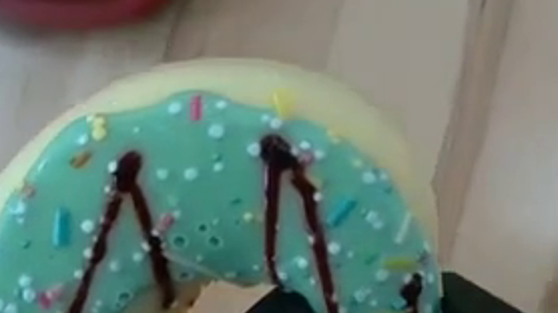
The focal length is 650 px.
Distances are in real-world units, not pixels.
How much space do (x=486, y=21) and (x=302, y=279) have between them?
0.503ft

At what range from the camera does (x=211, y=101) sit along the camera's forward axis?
86 millimetres

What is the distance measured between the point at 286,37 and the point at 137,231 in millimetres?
147

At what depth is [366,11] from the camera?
219 millimetres

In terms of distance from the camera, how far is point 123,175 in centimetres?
8.7

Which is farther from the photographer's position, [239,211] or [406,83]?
[406,83]

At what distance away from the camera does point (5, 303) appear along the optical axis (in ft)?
0.29

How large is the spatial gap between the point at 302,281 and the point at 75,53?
180mm

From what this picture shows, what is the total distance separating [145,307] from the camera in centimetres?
9.1

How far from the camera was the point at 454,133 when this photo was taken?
8.24 inches

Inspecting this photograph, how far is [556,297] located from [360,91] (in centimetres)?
9.1

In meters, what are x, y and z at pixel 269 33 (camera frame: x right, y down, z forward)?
(-0.003, -0.042, 0.226)

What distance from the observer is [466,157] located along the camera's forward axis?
0.21m

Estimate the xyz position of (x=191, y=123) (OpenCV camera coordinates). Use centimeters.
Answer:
(-1.1, -0.4, 8.6)

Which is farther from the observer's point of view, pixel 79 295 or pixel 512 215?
pixel 512 215

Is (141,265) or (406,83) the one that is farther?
(406,83)

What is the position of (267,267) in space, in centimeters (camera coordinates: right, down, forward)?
(-0.1, 1.5, 8.7)

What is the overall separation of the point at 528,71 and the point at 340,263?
147mm

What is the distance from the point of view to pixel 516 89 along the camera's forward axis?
0.21m

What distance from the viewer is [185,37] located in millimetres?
232
